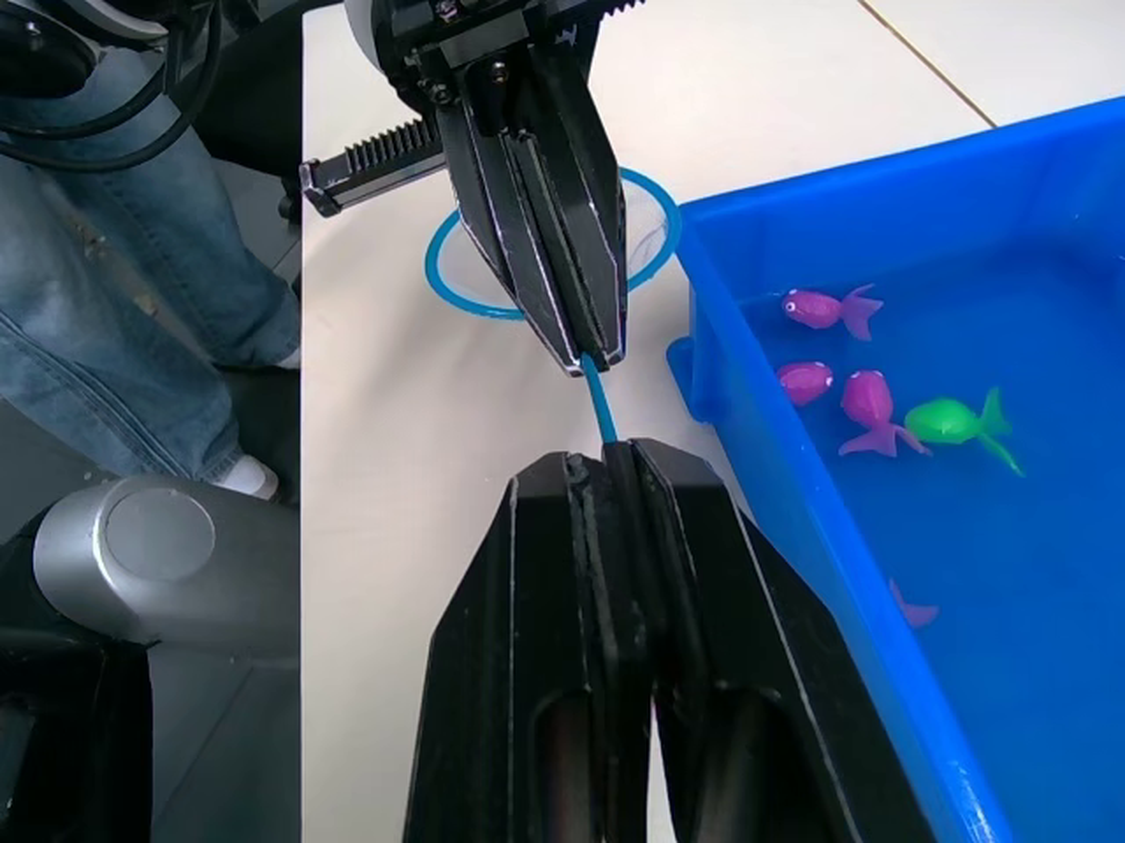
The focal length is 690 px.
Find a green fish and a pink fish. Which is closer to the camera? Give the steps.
Green fish: pixel (939, 422), depth ≈ 24.1 cm
Pink fish: pixel (811, 308), depth ≈ 27.6 cm
Compare the depths: 24.1 < 27.6
Closer: green fish
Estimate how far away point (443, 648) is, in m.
0.063
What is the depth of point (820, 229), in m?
0.257
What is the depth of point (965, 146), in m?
0.248
